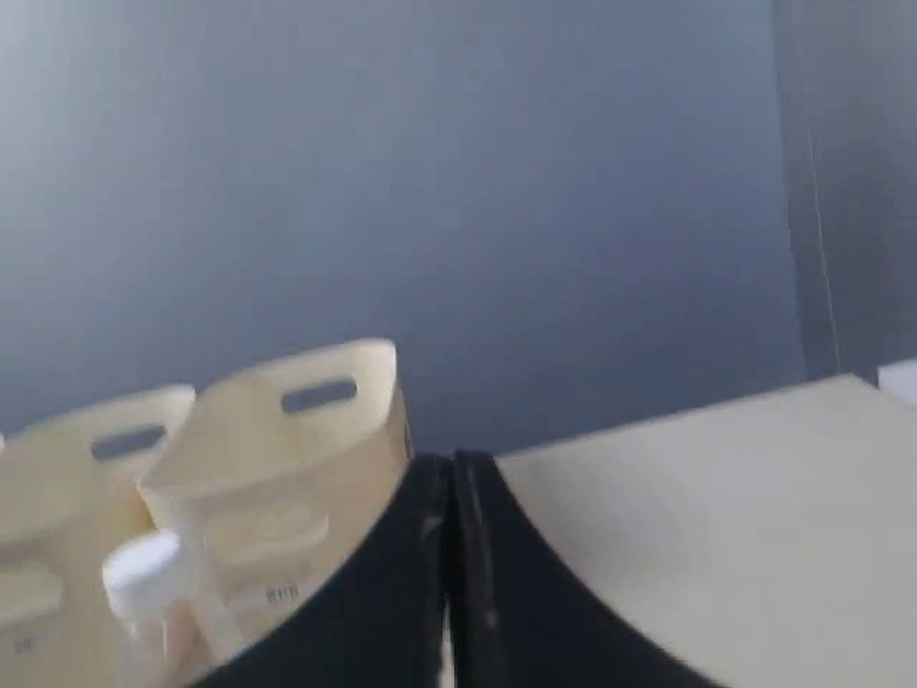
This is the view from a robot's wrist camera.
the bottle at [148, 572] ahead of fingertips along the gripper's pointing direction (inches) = 7.0
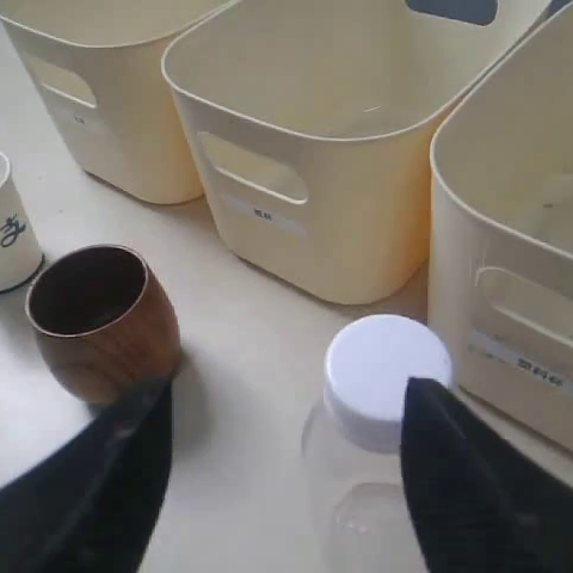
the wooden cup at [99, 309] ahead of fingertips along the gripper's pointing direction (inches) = 9.1
